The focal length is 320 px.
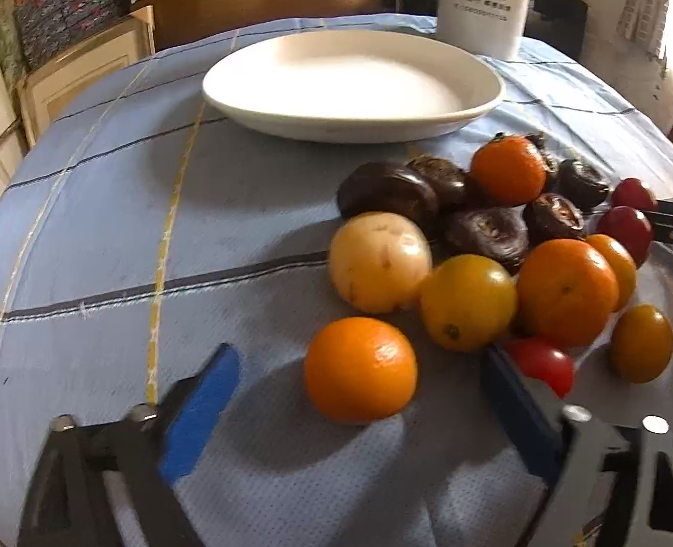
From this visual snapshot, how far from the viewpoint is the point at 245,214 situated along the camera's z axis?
0.169 meters

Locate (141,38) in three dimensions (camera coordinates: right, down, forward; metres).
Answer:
(-0.673, -0.766, 0.692)

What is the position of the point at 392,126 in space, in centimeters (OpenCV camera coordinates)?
(2.9, -7.9, 15.6)

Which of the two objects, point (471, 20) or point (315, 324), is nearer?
point (315, 324)

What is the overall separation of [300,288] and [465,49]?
1.439 ft

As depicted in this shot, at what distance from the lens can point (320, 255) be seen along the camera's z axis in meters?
0.151

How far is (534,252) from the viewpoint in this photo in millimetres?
111

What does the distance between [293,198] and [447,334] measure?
113mm

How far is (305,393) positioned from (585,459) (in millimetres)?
96

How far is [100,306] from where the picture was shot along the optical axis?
13.7 cm

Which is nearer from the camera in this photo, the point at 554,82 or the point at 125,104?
the point at 125,104

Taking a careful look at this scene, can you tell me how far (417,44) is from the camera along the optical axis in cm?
27.9

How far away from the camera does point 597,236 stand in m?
0.118

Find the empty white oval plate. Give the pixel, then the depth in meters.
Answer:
(353, 83), 0.252 meters

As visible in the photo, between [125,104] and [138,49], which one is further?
[138,49]

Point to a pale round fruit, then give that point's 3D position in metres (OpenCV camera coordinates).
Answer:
[378,260], at (0.015, -0.005, 0.114)

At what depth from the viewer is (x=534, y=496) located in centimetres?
8.1

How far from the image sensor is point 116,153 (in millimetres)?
222

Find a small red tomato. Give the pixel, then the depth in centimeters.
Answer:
[543, 367], 9.0 centimeters

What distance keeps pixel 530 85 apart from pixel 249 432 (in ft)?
1.447
